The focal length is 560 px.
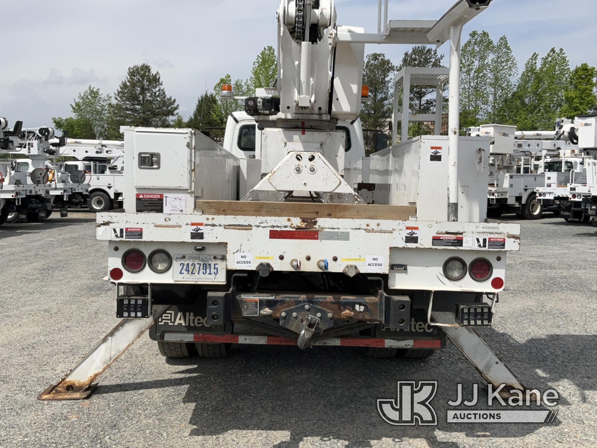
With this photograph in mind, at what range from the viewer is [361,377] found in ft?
14.8

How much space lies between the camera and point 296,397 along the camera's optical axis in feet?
13.3

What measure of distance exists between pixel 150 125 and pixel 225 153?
55842mm

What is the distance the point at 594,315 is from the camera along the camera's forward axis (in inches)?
269

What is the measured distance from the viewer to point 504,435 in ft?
11.8

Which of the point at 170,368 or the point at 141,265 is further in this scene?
the point at 170,368

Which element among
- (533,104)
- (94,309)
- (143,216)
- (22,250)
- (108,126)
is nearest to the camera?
(143,216)

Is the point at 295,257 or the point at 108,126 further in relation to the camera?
the point at 108,126

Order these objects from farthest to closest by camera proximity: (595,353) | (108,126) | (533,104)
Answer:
(108,126), (533,104), (595,353)

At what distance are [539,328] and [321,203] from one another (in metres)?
3.83

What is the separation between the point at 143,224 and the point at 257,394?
1.57 meters

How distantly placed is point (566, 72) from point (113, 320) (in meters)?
38.7

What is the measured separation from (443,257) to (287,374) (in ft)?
5.78

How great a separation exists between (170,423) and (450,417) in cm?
187

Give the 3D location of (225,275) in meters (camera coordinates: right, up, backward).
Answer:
(-0.45, -0.32, -3.46)

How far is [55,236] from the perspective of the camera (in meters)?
14.8

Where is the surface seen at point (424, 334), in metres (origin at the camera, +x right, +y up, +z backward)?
(0.88, -0.77, -3.91)

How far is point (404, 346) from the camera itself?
3.89m

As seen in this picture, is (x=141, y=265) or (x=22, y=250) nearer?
(x=141, y=265)

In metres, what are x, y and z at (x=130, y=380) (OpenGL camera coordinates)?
(-1.30, -1.22, -4.36)

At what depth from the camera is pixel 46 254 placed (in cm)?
1138

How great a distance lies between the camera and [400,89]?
6598mm

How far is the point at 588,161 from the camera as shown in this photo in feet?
55.2
